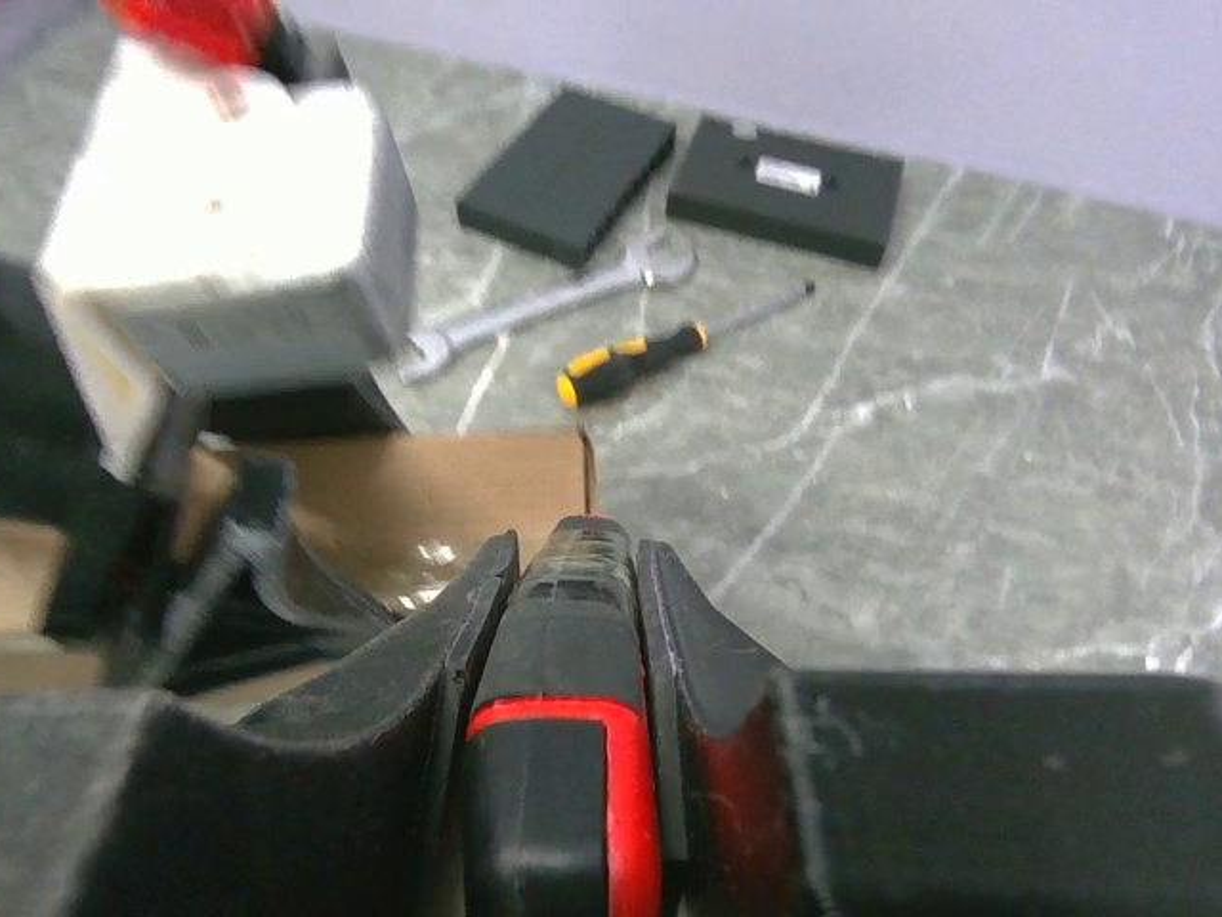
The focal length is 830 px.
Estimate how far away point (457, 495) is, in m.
0.257
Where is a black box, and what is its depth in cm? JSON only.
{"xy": [795, 191], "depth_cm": 59.6}
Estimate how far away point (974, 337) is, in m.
0.557
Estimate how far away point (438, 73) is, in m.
0.702
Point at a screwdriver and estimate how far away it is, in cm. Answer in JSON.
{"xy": [604, 373], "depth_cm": 49.4}
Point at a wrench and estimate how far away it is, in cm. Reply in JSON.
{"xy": [442, 342], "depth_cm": 52.8}
